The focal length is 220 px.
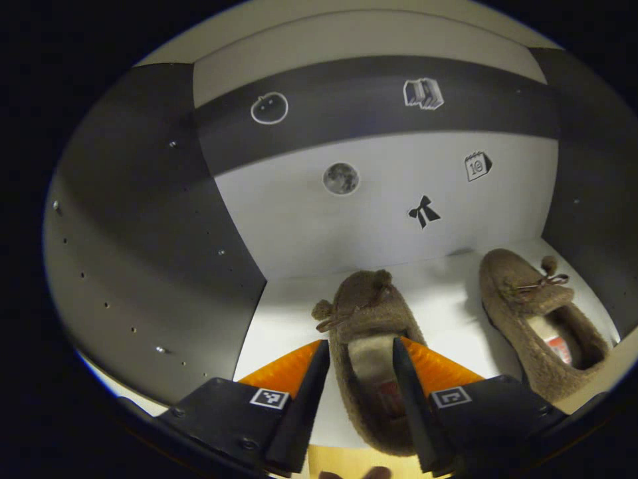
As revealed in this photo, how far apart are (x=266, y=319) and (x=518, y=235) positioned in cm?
41.3

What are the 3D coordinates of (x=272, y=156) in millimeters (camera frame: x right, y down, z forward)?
(-57, -105, 220)

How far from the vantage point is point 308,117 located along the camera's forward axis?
7.44 inches

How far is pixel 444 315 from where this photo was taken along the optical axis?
196mm

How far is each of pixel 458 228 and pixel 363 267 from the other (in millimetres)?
151

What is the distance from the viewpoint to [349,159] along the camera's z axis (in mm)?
213

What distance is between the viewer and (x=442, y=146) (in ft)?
0.602

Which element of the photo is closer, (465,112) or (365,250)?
(465,112)

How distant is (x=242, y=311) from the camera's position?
261 mm

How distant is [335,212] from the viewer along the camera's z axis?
0.254 m

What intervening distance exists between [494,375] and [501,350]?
0.109 feet

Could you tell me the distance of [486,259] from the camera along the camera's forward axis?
181 mm

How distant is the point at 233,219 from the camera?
281 mm

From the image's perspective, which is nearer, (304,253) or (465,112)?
(465,112)

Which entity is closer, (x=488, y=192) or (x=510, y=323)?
(x=510, y=323)

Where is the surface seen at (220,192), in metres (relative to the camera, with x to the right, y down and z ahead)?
(-0.134, -0.069, 0.257)

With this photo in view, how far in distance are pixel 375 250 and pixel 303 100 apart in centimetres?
23.2
